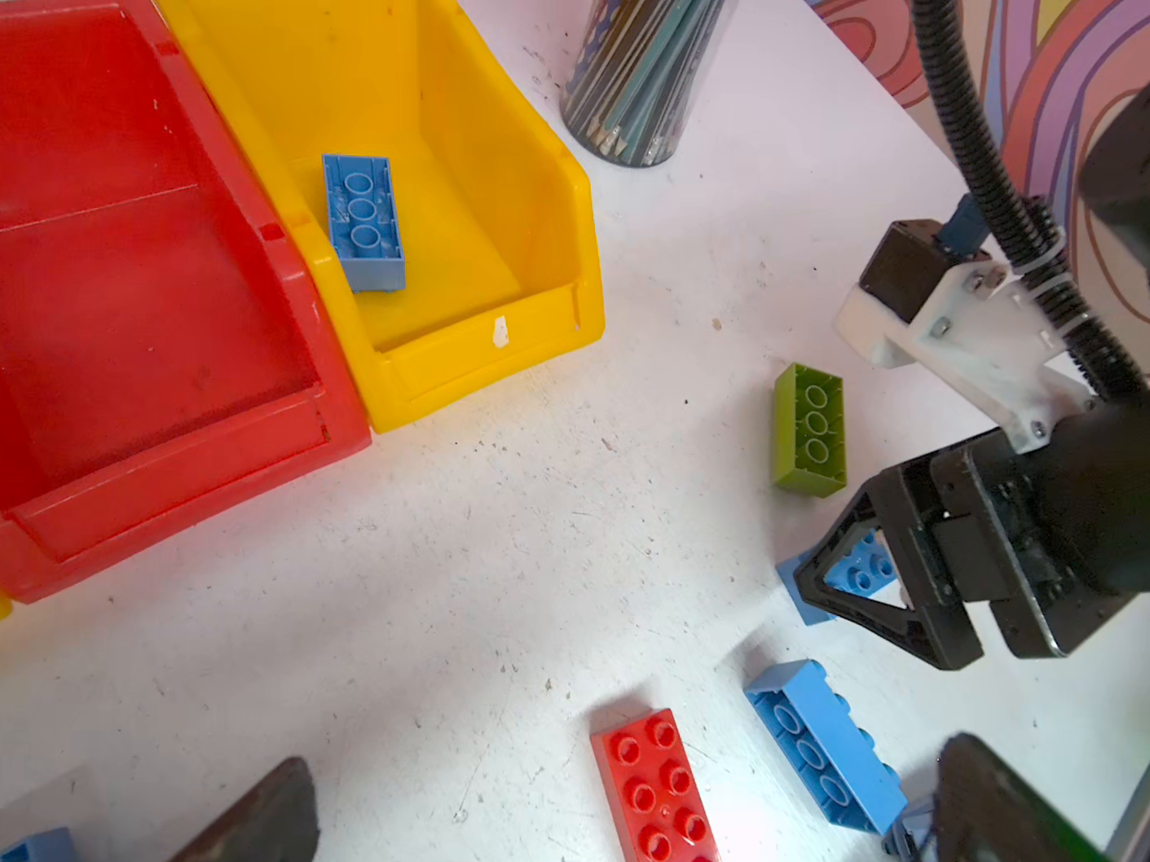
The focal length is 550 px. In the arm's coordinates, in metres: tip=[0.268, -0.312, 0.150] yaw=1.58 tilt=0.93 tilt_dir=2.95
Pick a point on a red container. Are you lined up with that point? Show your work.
Red container: pixel (63, 323)
Going straight down, the gripper lands at: (484, 774)
Error right in the picture ≈ -0.192 m
Error up in the picture ≈ 0.164 m
Picture right, in the arm's axes = (cos(yaw), sin(yaw)) = (cos(1.58), sin(1.58)) = (-0.009, 1.000)
Picture up, in the arm's axes = (-sin(yaw), cos(yaw)) = (-1.000, -0.009)
Move = error right × picture right + error up × picture up = -0.192 × (-0.009, 1.000) + 0.164 × (-1.000, -0.009) = (-0.162, -0.193) m
New position = tip + move = (0.268, -0.312) + (-0.162, -0.193) = (0.106, -0.505) m
Distance to move = √((-0.162)² + (-0.193)²) = 0.252 m
Lined up (within 0.02 m)? 0.252 ≥ 0.02, so no
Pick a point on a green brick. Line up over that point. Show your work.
Green brick: pixel (807, 419)
Going straight down, the gripper lands at: (484, 774)
Error right in the picture ≈ 0.157 m
Error up in the picture ≈ 0.159 m
Picture right, in the arm's axes = (cos(yaw), sin(yaw)) = (cos(1.58), sin(1.58)) = (-0.009, 1.000)
Picture up, in the arm's axes = (-sin(yaw), cos(yaw)) = (-1.000, -0.009)
Move = error right × picture right + error up × picture up = 0.157 × (-0.009, 1.000) + 0.159 × (-1.000, -0.009) = (-0.160, 0.156) m
New position = tip + move = (0.268, -0.312) + (-0.160, 0.156) = (0.108, -0.156) m
Distance to move = √((-0.160)² + 0.156²) = 0.223 m
Lined up already (within 0.02 m)? 0.223 ≥ 0.02, so no
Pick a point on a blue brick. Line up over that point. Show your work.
Blue brick: pixel (361, 201)
Going straight down, the gripper lands at: (484, 774)
Error right in the picture ≈ -0.080 m
Error up in the picture ≈ 0.234 m
Picture right, in the arm's axes = (cos(yaw), sin(yaw)) = (cos(1.58), sin(1.58)) = (-0.009, 1.000)
Picture up, in the arm's axes = (-sin(yaw), cos(yaw)) = (-1.000, -0.009)
Move = error right × picture right + error up × picture up = -0.080 × (-0.009, 1.000) + 0.234 × (-1.000, -0.009) = (-0.233, -0.082) m
New position = tip + move = (0.268, -0.312) + (-0.233, -0.082) = (0.035, -0.394) m
Distance to move = √((-0.233)² + (-0.082)²) = 0.247 m
Lined up already (within 0.02 m)? 0.247 ≥ 0.02, so no
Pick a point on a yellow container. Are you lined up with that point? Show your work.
Yellow container: pixel (328, 76)
Going straight down, the gripper lands at: (484, 774)
Error right in the picture ≈ -0.101 m
Error up in the picture ≈ 0.288 m
Picture right, in the arm's axes = (cos(yaw), sin(yaw)) = (cos(1.58), sin(1.58)) = (-0.009, 1.000)
Picture up, in the arm's axes = (-sin(yaw), cos(yaw)) = (-1.000, -0.009)
Move = error right × picture right + error up × picture up = -0.101 × (-0.009, 1.000) + 0.288 × (-1.000, -0.009) = (-0.287, -0.104) m
New position = tip + move = (0.268, -0.312) + (-0.287, -0.104) = (-0.019, -0.416) m
Distance to move = √((-0.287)² + (-0.104)²) = 0.305 m
Lined up (within 0.02 m)? 0.305 ≥ 0.02, so no
